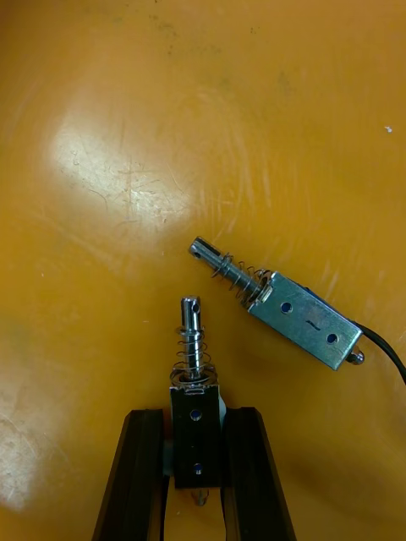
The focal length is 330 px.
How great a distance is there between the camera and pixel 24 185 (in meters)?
0.101

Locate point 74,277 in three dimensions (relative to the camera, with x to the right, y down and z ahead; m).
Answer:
(-0.037, 0.005, 0.102)

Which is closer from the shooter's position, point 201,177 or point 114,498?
point 114,498

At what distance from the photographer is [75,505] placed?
0.338ft

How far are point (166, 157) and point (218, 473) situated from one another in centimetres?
9.2

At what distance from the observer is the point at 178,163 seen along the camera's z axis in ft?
0.335

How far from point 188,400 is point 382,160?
0.093 meters

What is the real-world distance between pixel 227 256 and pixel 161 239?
2.1cm

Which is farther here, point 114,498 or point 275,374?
point 275,374

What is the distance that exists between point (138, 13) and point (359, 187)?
0.286 ft

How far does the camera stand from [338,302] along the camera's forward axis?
0.338ft

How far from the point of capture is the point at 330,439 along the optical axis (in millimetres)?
104

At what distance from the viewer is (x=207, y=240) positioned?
102 mm

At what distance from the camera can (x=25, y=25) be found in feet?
0.332

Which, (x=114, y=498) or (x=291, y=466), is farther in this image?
(x=291, y=466)

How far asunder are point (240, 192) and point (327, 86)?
4.3 centimetres

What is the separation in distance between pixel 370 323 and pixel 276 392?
36 mm

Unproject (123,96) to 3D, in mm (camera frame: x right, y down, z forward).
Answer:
(-22, -51, 102)

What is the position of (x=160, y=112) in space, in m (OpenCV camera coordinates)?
(-0.011, -0.046, 0.102)

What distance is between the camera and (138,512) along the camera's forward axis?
67 millimetres

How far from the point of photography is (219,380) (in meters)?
0.103
